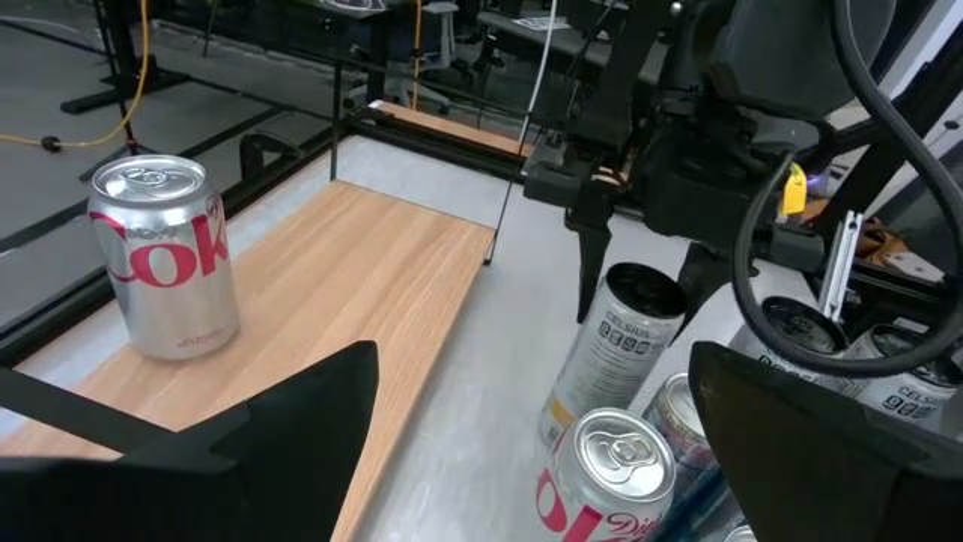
Is the soda can at 634,321 more than 160mm distant from the gripper fingertips along a straight line? True or false?

True.

The soda can at 634,321 doesn't move. Which way, right or left, does the canned beverage at 155,210 need to travel in the image to reach it?

Right.

in the photo, does the soda can at 634,321 have to go down or up to get to the canned beverage at 155,210?

Up.

Will the fingertips go beyond the canned beverage at 155,210 if the gripper is pushed forward 300mm? True or false?

True.

